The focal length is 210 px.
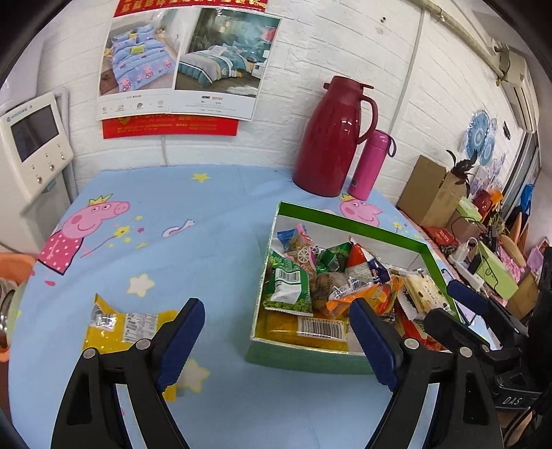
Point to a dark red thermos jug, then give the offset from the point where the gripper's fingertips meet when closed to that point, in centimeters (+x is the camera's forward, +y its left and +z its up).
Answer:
(333, 137), offset (29.5, -12.7, 27.1)

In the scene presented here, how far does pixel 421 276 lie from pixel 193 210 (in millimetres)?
385

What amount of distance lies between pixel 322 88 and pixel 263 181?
29.7 cm

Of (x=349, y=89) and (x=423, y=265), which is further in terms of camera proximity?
(x=349, y=89)

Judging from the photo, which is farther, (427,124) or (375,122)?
(427,124)

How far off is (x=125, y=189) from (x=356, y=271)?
47.1 cm

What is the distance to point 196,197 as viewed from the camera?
1.286ft

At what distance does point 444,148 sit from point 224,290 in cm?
99.7

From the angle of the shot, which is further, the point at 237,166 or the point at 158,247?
the point at 237,166

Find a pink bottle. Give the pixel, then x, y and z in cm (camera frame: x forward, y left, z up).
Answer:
(369, 162), at (47.7, -23.5, 20.5)

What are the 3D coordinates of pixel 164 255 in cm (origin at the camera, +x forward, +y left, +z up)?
(27.1, 16.0, -1.8)

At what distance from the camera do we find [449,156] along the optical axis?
26.55 inches

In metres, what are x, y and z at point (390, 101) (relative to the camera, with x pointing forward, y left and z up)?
(0.481, -0.351, 0.437)

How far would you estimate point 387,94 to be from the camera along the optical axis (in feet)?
1.52

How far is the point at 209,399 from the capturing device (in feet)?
0.51

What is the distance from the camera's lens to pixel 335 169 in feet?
1.54

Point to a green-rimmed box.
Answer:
[345, 217]

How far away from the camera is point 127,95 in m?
0.30

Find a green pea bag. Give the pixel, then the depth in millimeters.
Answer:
(286,290), 185 millimeters

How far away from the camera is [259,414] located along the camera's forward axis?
0.502 feet

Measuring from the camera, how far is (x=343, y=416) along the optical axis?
159 millimetres

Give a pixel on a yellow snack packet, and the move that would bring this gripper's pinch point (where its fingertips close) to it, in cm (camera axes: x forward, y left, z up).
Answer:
[120,327], offset (1.1, 14.0, -4.1)
